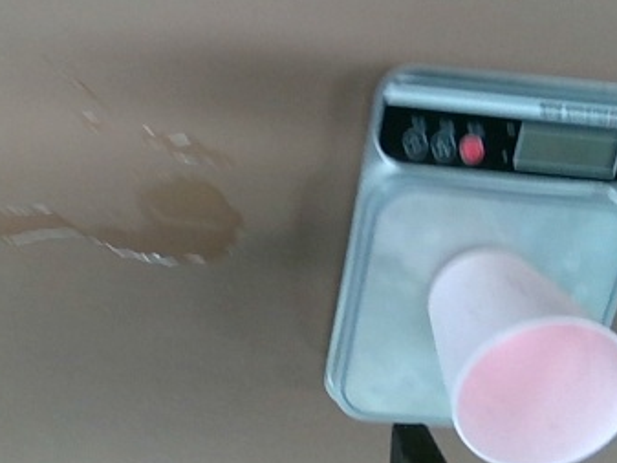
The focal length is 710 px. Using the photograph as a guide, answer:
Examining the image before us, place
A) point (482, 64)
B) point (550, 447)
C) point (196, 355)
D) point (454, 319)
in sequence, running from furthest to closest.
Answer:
point (196, 355)
point (482, 64)
point (454, 319)
point (550, 447)

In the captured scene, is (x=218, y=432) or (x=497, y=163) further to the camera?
(x=218, y=432)

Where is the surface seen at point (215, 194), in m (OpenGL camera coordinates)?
(-0.051, 0.020, -0.382)

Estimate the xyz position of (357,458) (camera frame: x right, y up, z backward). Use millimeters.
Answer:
(30, -145, -473)

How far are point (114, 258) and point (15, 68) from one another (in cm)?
11.7

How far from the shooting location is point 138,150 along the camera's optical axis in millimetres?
366

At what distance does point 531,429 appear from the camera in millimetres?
318

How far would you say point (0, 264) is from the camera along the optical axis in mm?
386

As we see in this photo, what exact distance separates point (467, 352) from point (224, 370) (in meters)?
0.168

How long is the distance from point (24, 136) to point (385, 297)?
0.207 meters

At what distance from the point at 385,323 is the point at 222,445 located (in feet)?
0.482

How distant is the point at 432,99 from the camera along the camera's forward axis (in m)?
0.349

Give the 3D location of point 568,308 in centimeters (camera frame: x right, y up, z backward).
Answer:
(11.0, -3.2, -31.7)

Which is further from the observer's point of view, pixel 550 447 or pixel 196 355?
pixel 196 355

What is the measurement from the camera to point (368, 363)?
0.398 m

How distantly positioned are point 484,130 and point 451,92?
0.089ft

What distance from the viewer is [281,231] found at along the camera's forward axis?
0.396 metres

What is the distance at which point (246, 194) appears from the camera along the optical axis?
384 millimetres

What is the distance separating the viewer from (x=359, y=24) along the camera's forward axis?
0.350 m

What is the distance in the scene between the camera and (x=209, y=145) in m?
0.369

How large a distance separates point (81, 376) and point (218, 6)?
0.770 ft

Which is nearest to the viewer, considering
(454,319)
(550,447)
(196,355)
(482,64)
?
(550,447)
